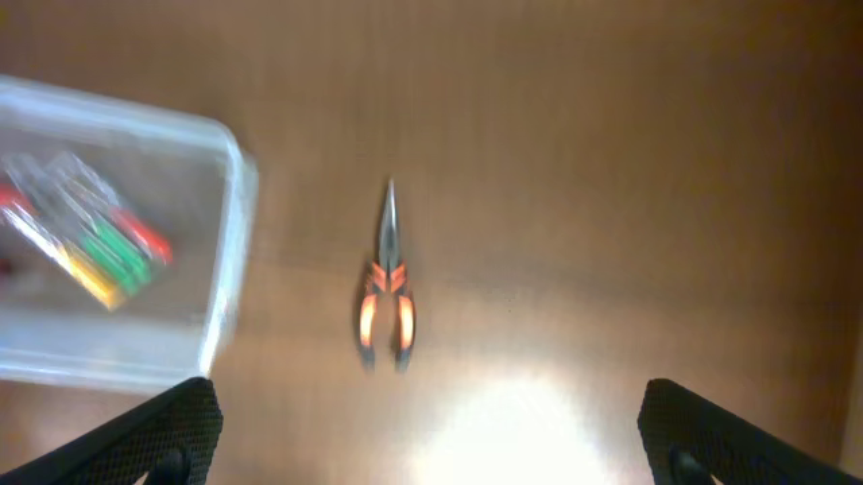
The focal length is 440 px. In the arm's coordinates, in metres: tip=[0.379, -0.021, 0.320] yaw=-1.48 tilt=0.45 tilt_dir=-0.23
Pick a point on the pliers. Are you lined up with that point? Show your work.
Pliers: pixel (387, 275)
Going straight down, the gripper lands at: (378, 276)
Error right in the image ≈ 0.009 m
Error up in the image ≈ 0.001 m
Image right, in the arm's axes = (cos(yaw), sin(yaw)) = (cos(-1.48), sin(-1.48)) = (0.091, -0.996)
Image up, in the arm's axes = (-sin(yaw), cos(yaw)) = (0.996, 0.091)
Move = error right × image right + error up × image up = 0.009 × (0.091, -0.996) + 0.001 × (0.996, 0.091) = (0.002, -0.009) m
Goal = tip + move = (0.379, -0.021) + (0.002, -0.009) = (0.381, -0.030) m
Length of the move = √(0.002² + (-0.009)²) = 0.009 m
Lined up (within 0.02 m)? 0.009 < 0.02, so yes
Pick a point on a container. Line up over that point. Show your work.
Container: pixel (166, 154)
Going straight down, the gripper lands at: (378, 276)
Error right in the image ≈ -0.188 m
Error up in the image ≈ 0.108 m
Image right, in the arm's axes = (cos(yaw), sin(yaw)) = (cos(-1.48), sin(-1.48)) = (0.091, -0.996)
Image up, in the arm's axes = (-sin(yaw), cos(yaw)) = (0.996, 0.091)
Move = error right × image right + error up × image up = -0.188 × (0.091, -0.996) + 0.108 × (0.996, 0.091) = (0.090, 0.197) m
Goal = tip + move = (0.379, -0.021) + (0.090, 0.197) = (0.469, 0.176) m
Length of the move = √(0.090² + 0.197²) = 0.217 m
Lined up already (within 0.02 m)? 0.217 ≥ 0.02, so no
